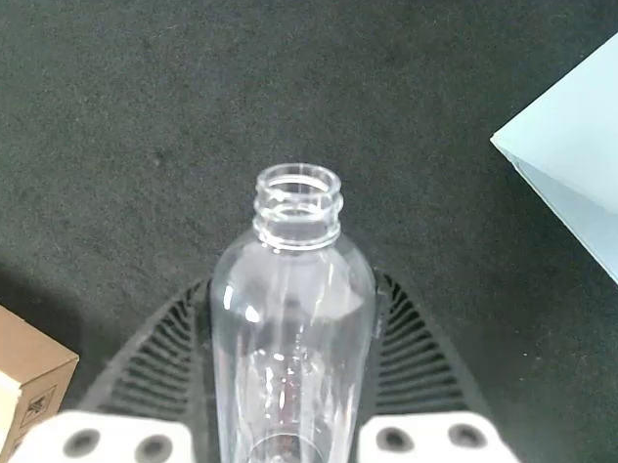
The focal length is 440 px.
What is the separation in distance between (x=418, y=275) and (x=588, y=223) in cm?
9.0

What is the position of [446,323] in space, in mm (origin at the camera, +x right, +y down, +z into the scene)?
(78, 53, 256)

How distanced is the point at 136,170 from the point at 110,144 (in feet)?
0.082

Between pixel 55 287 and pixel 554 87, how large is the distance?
33.3 centimetres

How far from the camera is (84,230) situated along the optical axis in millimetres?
301

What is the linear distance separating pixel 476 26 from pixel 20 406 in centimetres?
33.9

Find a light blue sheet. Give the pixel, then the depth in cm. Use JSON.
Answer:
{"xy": [572, 164], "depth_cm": 22.9}

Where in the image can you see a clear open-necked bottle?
(293, 281)

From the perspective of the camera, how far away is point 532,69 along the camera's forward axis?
23.4cm

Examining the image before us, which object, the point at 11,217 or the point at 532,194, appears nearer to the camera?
the point at 532,194

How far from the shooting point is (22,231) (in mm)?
312

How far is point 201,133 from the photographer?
27.6 cm

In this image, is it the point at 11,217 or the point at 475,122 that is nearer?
the point at 475,122

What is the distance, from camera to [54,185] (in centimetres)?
30.3

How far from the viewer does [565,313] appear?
242 mm

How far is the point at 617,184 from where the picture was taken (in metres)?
0.225

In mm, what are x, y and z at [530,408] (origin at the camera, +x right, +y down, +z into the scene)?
(123, 99, 250)

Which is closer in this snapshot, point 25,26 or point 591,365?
point 591,365

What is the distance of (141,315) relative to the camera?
0.971 feet

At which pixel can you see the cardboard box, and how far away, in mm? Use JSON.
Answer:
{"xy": [24, 390], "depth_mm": 262}
